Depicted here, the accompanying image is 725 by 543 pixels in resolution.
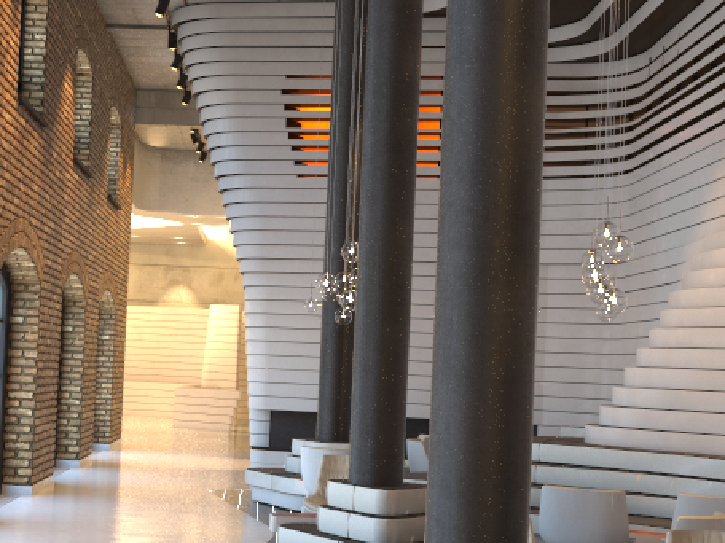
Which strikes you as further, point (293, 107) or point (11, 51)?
point (293, 107)

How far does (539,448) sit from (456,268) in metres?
7.72

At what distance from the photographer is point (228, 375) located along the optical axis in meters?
33.1

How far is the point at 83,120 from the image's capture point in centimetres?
1823

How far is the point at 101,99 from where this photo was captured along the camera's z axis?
62.9ft

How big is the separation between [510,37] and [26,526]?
8.03 meters

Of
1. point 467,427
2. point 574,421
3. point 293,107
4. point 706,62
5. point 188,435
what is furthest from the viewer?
point 188,435

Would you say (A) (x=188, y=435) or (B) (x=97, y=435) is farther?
(A) (x=188, y=435)

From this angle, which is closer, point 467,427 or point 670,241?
point 467,427

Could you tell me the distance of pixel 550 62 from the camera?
1803 centimetres

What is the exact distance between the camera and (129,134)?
23.5 metres

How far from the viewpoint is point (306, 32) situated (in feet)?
59.5

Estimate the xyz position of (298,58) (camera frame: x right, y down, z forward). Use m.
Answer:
(-0.83, -2.73, 18.17)

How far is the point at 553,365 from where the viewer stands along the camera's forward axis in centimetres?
1753

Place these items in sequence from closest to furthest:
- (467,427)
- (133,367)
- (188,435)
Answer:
(467,427) < (188,435) < (133,367)

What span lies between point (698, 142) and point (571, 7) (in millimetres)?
3083

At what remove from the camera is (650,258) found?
1581cm

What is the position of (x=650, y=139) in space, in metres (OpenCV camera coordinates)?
(3.16, -1.45, 16.13)

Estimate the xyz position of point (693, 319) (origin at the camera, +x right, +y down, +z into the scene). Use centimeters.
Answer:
(286, 43, 1267)

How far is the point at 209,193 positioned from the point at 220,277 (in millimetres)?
8240

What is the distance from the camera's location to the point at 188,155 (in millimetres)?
30908

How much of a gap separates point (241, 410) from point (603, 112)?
68.2ft

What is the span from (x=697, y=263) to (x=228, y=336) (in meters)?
20.8
